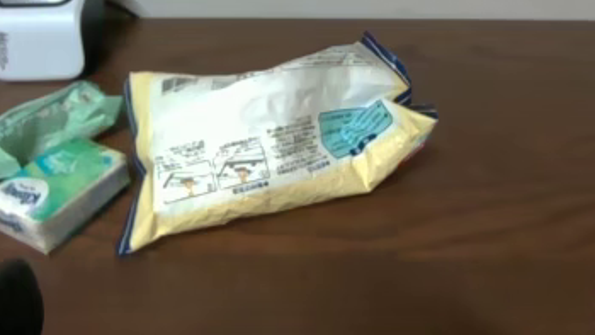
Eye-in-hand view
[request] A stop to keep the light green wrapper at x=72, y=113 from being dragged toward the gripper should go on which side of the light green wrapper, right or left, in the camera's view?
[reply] right
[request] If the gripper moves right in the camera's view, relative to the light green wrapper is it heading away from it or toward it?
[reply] away from it
